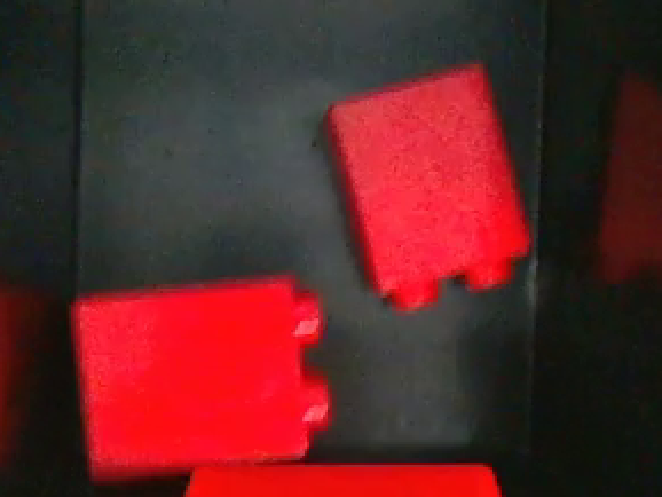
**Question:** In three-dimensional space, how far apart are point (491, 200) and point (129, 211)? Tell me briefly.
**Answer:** Around 7.3 cm, point to point.

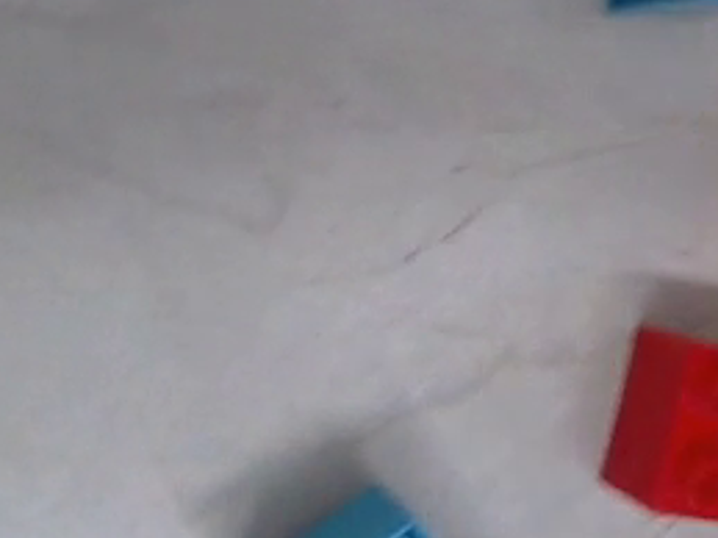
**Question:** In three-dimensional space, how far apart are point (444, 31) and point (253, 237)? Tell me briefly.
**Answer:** Around 4.9 cm, point to point.

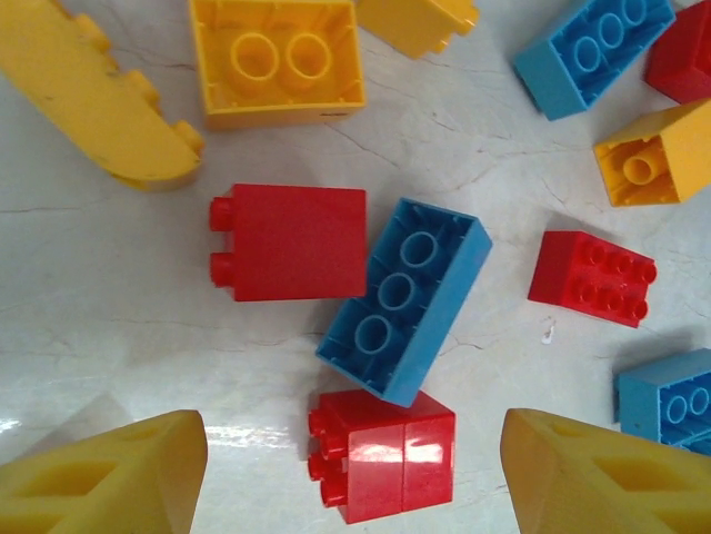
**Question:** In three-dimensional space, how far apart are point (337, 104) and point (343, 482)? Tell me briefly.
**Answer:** Around 11.7 cm, point to point.

